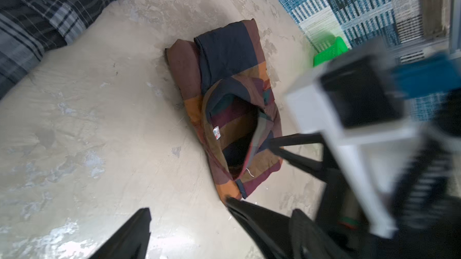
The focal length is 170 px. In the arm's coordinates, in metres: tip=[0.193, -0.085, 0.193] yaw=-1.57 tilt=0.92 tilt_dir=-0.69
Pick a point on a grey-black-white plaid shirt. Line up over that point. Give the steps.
Grey-black-white plaid shirt: pixel (41, 6)
Going straight down, the gripper lands at: (128, 181)
Gap right in the picture ~ -0.103 m
Gap up in the picture ~ 0.166 m
Picture right, in the arm's axes = (cos(yaw), sin(yaw)) = (cos(-1.57), sin(-1.57)) = (0.001, -1.000)
Picture up, in the arm's axes = (-sin(yaw), cos(yaw)) = (1.000, 0.001)
Move = gap right * picture right + gap up * picture up = -0.103 * (0.001, -1.000) + 0.166 * (1.000, 0.001) = (0.166, 0.103) m
New position = tip + move = (0.193, -0.085) + (0.166, 0.103) = (0.359, 0.018) m
Length of the move = sqrt(0.166**2 + 0.103**2) = 0.195 m
Lined up before the move (within 0.02 m)? 0.195 >= 0.02, so no
